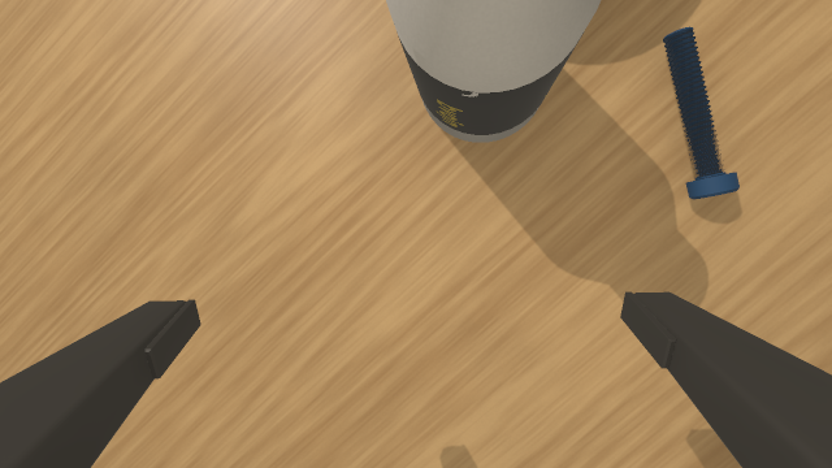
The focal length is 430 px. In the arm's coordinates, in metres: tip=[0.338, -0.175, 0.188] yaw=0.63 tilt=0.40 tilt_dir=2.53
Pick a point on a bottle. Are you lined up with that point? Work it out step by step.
Bottle: pixel (488, 57)
Going straight down, the gripper lands at: (440, 266)
Offset right in the image ≈ 0.017 m
Offset up in the image ≈ 0.053 m
Image right, in the arm's axes = (cos(yaw), sin(yaw)) = (cos(0.63), sin(0.63)) = (0.808, 0.589)
Image up, in the arm's axes = (-sin(yaw), cos(yaw)) = (-0.589, 0.808)
Move = offset right × image right + offset up × image up = 0.017 × (0.808, 0.589) + 0.053 × (-0.589, 0.808) = (-0.017, 0.053) m
Target = tip + move = (0.338, -0.175) + (-0.017, 0.053) = (0.321, -0.122) m
Length of the move = √((-0.017)² + 0.053²) = 0.056 m
Lined up (within 0.02 m)? 0.056 ≥ 0.02, so no
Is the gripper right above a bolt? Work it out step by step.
Bolt: pixel (697, 116)
Going straight down, the gripper lands at: (440, 266)
Offset right in the image ≈ 0.094 m
Offset up in the image ≈ 0.054 m
Image right, in the arm's axes = (cos(yaw), sin(yaw)) = (cos(0.63), sin(0.63)) = (0.808, 0.589)
Image up, in the arm's axes = (-sin(yaw), cos(yaw)) = (-0.589, 0.808)
Move = offset right × image right + offset up × image up = 0.094 × (0.808, 0.589) + 0.054 × (-0.589, 0.808) = (0.044, 0.099) m
Target = tip + move = (0.338, -0.175) + (0.044, 0.099) = (0.382, -0.076) m
Length of the move = √(0.044² + 0.099²) = 0.108 m
Lined up (within 0.02 m)? 0.108 ≥ 0.02, so no
